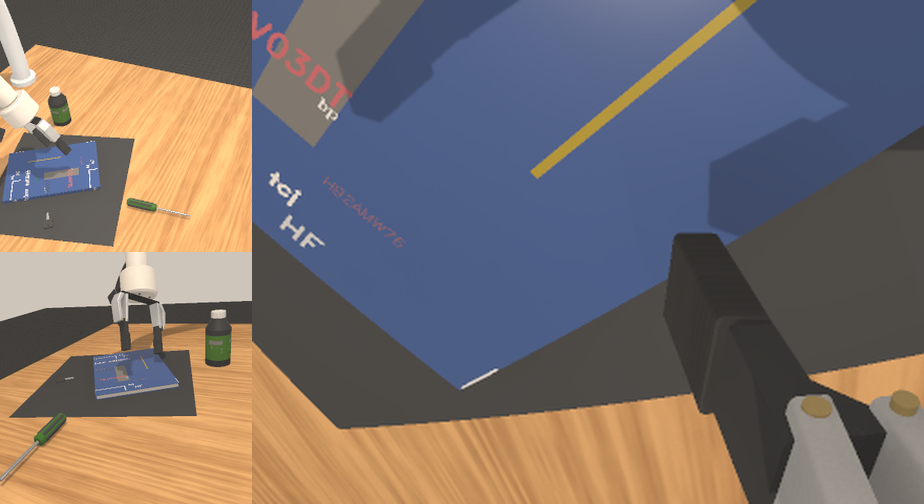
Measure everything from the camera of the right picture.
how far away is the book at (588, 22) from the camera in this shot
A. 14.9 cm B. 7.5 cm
A
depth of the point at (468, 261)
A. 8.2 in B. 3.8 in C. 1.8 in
A
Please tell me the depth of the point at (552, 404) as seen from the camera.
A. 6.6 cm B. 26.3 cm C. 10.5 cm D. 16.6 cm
B
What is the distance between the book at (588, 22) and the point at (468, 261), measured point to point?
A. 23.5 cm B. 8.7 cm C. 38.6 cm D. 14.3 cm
B
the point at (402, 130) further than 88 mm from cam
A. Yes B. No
A
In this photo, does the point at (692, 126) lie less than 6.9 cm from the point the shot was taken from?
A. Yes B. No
B
